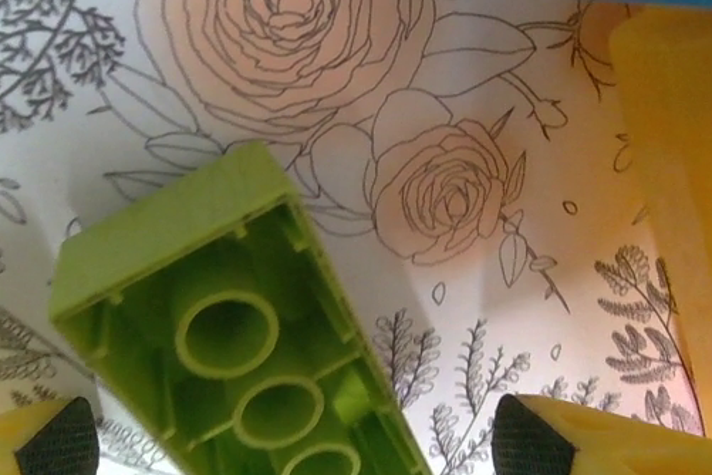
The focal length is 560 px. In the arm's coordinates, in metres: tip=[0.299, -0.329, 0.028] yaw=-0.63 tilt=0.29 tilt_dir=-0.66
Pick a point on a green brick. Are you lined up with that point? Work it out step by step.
Green brick: pixel (252, 363)
Spot straight below the gripper: (294, 422)
Offset right in the picture ~ -0.008 m
Offset up in the picture ~ 0.024 m
Picture right, in the arm's axes = (cos(yaw), sin(yaw)) = (cos(-0.63), sin(-0.63)) = (0.808, -0.589)
Picture up, in the arm's axes = (-sin(yaw), cos(yaw)) = (0.589, 0.808)
Move = offset right * picture right + offset up * picture up = -0.008 * (0.808, -0.589) + 0.024 * (0.589, 0.808) = (0.008, 0.024) m
Goal = tip + move = (0.299, -0.329) + (0.008, 0.024) = (0.307, -0.305) m
Distance to move = sqrt(0.008**2 + 0.024**2) = 0.025 m
Lined up (within 0.02 m)? 0.025 >= 0.02, so no
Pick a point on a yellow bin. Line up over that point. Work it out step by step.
Yellow bin: pixel (684, 162)
Spot straight below the gripper: (294, 422)
Offset right in the picture ~ 0.044 m
Offset up in the picture ~ 0.048 m
Picture right, in the arm's axes = (cos(yaw), sin(yaw)) = (cos(-0.63), sin(-0.63)) = (0.808, -0.589)
Picture up, in the arm's axes = (-sin(yaw), cos(yaw)) = (0.589, 0.808)
Move = offset right * picture right + offset up * picture up = 0.044 * (0.808, -0.589) + 0.048 * (0.589, 0.808) = (0.064, 0.013) m
Goal = tip + move = (0.299, -0.329) + (0.064, 0.013) = (0.363, -0.316) m
Distance to move = sqrt(0.064**2 + 0.013**2) = 0.065 m
Lined up already (within 0.02 m)? 0.065 >= 0.02, so no
